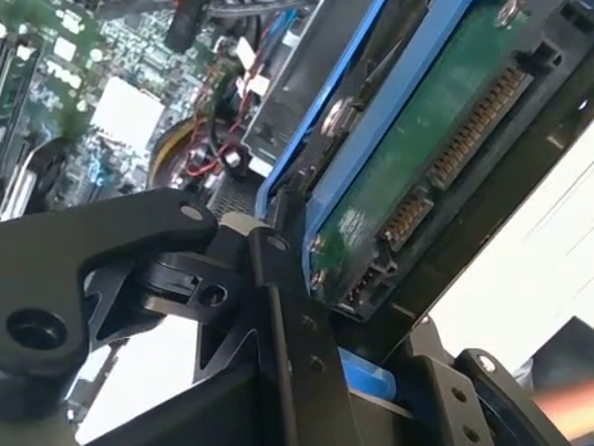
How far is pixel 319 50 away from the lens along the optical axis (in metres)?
0.271

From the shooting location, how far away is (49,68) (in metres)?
0.406

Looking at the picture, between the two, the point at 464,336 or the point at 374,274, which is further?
the point at 464,336

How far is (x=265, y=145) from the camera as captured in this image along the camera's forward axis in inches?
11.37

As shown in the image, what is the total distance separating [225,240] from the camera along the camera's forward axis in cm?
11.6

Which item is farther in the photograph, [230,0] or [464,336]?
[464,336]

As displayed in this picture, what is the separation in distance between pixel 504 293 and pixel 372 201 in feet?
1.502

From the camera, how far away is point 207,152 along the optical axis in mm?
356

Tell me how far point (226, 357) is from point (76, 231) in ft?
0.120

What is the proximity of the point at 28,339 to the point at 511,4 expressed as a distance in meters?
0.099

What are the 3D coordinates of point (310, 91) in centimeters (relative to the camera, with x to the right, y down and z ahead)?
(0.8, -7.2, 28.4)

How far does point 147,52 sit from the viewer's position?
0.400 m

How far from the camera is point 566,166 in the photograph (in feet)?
1.485

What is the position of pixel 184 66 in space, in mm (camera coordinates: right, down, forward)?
(-87, -121, 404)

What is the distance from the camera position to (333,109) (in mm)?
161

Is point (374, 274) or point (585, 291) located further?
point (585, 291)

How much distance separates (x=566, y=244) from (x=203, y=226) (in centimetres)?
47.9

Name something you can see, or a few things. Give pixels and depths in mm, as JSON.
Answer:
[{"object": "disk", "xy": [439, 165], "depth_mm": 100}]
